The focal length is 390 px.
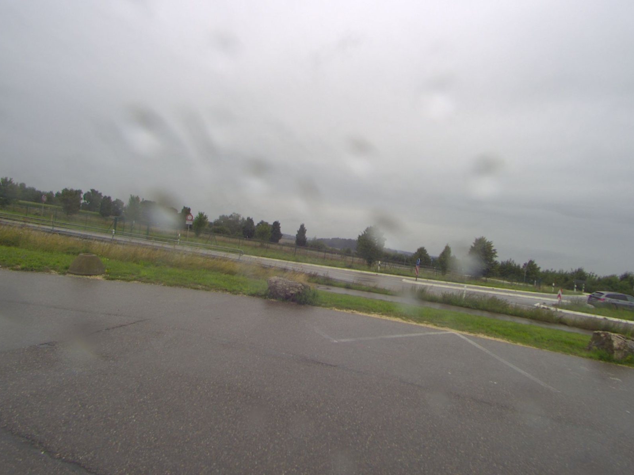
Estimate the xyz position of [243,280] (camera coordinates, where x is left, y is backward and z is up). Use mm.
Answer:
(2018, -10709, -1148)

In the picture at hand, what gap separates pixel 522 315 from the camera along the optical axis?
65.1 feet

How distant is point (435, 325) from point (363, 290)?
13364 millimetres

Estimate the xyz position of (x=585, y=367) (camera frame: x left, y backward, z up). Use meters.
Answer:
(-4.32, -6.19, -2.01)

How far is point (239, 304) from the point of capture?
7.83 meters

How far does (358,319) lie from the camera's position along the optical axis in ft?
25.7

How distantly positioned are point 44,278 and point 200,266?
4.39 meters

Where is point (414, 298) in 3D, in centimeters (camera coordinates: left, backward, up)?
(-532, -2116, -319)

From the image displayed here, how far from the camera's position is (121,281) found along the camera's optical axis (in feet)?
28.8

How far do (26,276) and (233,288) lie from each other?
13.5ft

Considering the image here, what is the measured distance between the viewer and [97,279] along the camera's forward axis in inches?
337

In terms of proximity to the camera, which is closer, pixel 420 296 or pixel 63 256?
pixel 63 256

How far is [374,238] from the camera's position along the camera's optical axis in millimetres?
43310

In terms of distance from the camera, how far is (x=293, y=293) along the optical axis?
342 inches

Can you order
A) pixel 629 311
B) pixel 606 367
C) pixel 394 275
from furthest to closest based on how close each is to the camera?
pixel 394 275 → pixel 629 311 → pixel 606 367

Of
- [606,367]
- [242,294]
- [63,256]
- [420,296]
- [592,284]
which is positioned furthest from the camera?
[592,284]

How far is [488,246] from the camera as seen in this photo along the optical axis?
161 feet

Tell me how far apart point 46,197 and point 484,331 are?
41.4m

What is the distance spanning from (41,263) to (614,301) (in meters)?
32.5

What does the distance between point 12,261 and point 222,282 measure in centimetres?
458

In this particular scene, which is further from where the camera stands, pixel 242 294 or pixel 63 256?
pixel 63 256

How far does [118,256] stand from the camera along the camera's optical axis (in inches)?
451

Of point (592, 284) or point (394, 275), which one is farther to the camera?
point (592, 284)
